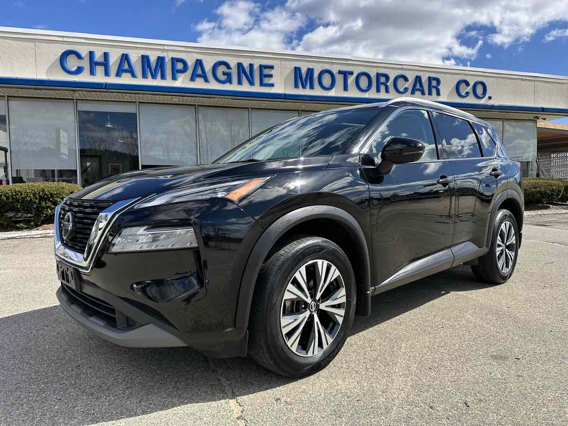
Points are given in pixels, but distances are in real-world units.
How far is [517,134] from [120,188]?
60.9ft

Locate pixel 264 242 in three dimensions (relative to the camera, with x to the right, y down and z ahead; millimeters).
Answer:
(-104, 158, 2199)

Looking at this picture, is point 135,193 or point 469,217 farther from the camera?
point 469,217

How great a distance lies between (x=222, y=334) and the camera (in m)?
2.12

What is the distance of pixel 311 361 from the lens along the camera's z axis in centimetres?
244

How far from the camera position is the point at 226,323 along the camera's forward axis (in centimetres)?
212

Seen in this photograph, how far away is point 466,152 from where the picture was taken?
3924mm

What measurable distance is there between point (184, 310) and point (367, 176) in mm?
1498

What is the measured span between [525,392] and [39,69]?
12.7 meters

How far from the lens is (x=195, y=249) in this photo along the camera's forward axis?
2029 millimetres

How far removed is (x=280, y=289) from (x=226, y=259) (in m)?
0.37

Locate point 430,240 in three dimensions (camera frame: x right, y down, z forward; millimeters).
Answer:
(1187, 221, 3273)

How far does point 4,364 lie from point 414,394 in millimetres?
2584

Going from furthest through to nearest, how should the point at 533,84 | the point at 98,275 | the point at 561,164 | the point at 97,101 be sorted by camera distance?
the point at 561,164 → the point at 533,84 → the point at 97,101 → the point at 98,275

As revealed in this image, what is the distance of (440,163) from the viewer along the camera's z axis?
346 centimetres

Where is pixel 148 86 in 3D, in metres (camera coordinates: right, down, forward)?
(-3.82, -3.57, 11.42)

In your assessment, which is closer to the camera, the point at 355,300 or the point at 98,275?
the point at 98,275

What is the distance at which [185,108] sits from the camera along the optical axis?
12820 millimetres

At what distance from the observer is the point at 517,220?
4.73 metres

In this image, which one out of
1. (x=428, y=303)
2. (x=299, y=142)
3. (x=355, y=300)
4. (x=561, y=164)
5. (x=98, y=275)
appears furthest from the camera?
(x=561, y=164)

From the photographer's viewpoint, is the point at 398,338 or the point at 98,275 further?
the point at 398,338

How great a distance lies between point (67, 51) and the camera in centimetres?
1099

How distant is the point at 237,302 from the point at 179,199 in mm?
620
